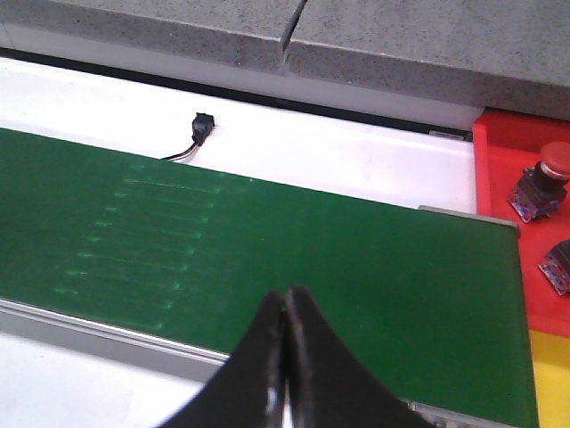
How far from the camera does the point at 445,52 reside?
0.45 meters

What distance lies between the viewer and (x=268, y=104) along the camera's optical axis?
0.54 metres

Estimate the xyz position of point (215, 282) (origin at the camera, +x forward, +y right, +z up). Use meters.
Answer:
(0.306, -0.047, -0.055)

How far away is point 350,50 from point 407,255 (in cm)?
22.9

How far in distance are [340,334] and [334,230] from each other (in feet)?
0.27

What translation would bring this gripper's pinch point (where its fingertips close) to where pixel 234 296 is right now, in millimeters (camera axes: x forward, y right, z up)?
(183, -36, -31)

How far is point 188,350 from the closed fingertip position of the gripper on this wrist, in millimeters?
185

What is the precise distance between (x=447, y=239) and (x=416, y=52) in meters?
0.21

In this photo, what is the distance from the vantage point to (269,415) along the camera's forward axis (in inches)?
2.46

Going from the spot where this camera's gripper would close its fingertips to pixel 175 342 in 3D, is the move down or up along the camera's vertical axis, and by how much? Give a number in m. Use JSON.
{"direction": "down", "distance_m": 0.056}

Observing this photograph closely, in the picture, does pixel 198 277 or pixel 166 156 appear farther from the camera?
pixel 166 156

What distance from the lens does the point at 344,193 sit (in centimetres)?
45.1

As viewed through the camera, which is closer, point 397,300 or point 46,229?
point 397,300

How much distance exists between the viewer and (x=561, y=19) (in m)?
0.50

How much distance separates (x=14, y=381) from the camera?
0.33 metres

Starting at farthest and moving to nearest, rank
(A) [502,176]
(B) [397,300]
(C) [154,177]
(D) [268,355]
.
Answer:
(A) [502,176] > (C) [154,177] > (B) [397,300] > (D) [268,355]

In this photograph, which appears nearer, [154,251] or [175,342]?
[175,342]

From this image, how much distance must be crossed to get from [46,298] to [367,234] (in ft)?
0.75

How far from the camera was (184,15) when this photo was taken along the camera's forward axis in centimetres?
47.8

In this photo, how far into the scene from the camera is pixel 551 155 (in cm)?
38.2

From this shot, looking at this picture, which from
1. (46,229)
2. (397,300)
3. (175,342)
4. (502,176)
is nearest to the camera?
(175,342)

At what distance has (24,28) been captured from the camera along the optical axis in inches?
20.99

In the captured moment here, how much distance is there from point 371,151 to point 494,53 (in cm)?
15.3

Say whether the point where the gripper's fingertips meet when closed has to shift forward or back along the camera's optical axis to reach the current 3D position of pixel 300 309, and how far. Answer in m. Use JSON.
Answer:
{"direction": "back", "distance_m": 0.018}

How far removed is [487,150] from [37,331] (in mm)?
466

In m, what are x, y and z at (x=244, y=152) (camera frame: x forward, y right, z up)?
(0.485, -0.042, 0.057)

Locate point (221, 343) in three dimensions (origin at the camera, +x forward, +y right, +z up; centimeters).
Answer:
(27.9, -3.9, -8.9)
